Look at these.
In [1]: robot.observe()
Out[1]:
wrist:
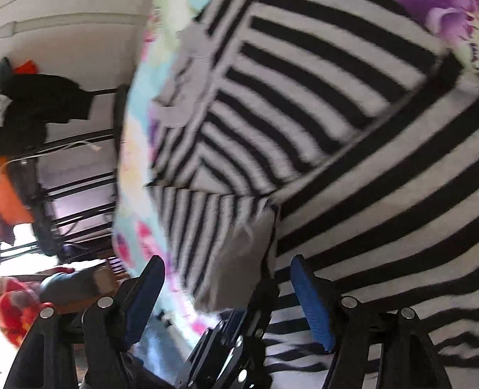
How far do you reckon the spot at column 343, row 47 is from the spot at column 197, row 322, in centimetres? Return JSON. {"result_cm": 49.1}
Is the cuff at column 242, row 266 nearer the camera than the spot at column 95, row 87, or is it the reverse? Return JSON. {"result": "cuff at column 242, row 266"}
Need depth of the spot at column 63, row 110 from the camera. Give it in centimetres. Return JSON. {"result_cm": 40.1}
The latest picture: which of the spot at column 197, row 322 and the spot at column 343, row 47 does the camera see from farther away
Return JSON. {"result": "spot at column 197, row 322"}
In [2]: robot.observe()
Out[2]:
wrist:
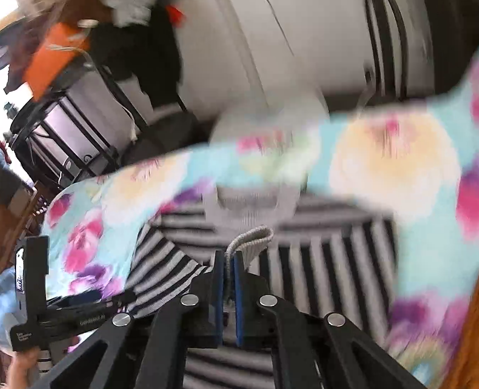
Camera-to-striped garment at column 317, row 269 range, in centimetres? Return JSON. {"result_cm": 23.5}
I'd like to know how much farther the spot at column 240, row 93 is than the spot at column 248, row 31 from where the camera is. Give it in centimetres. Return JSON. {"result_cm": 18.9}
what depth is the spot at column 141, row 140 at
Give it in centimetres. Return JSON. {"result_cm": 79.7}
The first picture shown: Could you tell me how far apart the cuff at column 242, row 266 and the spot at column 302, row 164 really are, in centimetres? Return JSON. {"result_cm": 8.6}
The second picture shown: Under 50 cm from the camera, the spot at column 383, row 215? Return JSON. {"result": true}
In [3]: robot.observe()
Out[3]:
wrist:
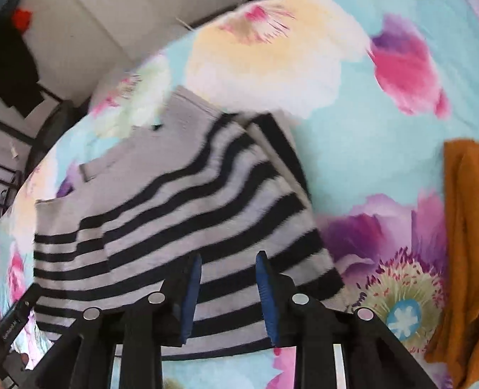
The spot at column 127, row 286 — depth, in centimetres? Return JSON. {"result_cm": 18.4}
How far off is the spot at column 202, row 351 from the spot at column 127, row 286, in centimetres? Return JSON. {"result_cm": 9.8}
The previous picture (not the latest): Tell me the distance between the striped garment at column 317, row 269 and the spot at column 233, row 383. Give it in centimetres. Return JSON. {"result_cm": 16.4}
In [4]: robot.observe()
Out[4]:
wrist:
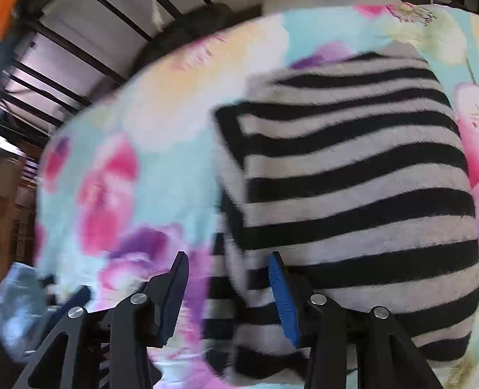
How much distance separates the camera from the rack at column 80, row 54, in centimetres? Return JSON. {"result_cm": 32.6}
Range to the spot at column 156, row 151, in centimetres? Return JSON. {"result_cm": 24.2}
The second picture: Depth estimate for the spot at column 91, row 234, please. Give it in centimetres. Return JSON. {"result_cm": 41.6}
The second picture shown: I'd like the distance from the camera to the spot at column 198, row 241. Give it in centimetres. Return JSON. {"result_cm": 31.6}
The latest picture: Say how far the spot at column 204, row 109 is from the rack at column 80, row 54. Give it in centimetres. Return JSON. {"result_cm": 41.3}
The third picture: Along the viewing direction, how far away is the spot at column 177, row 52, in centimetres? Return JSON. {"result_cm": 23.4}
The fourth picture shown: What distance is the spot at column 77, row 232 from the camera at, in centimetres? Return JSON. {"result_cm": 28.5}
